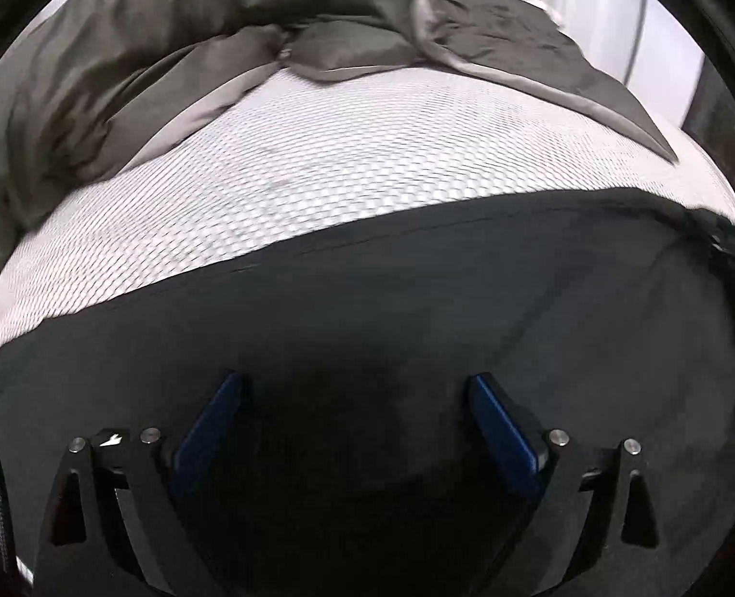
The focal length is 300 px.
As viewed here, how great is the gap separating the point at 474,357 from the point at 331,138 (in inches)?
7.86

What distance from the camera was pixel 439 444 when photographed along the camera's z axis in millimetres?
98

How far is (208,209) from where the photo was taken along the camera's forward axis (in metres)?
0.18

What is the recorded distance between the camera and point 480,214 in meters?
0.15

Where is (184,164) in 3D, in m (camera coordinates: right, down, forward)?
(-0.166, -0.123, 0.215)

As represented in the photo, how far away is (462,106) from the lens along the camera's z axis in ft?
0.84

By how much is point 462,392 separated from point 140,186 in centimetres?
30.2

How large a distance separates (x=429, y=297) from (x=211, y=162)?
21.4 cm

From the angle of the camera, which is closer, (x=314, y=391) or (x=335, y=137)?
(x=314, y=391)

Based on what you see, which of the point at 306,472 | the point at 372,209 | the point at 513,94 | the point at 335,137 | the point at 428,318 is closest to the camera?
the point at 306,472

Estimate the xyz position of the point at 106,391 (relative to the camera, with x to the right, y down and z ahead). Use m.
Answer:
(-0.129, 0.048, 0.101)

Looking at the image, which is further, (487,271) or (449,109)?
(449,109)

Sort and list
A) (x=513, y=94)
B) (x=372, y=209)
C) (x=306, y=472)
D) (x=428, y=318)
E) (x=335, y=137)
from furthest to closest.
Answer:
(x=513, y=94) → (x=335, y=137) → (x=372, y=209) → (x=428, y=318) → (x=306, y=472)

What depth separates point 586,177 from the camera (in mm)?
200

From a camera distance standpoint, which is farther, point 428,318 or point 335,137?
point 335,137

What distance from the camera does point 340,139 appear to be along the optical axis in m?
0.22

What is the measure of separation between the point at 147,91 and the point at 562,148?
45.1 cm

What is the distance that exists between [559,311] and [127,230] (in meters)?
0.29

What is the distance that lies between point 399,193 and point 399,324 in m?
0.09

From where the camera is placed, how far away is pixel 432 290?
0.420 feet

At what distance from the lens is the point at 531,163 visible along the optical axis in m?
0.20

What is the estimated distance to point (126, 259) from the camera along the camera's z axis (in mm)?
158

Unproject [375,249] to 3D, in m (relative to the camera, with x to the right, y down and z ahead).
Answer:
(0.004, -0.023, 0.141)
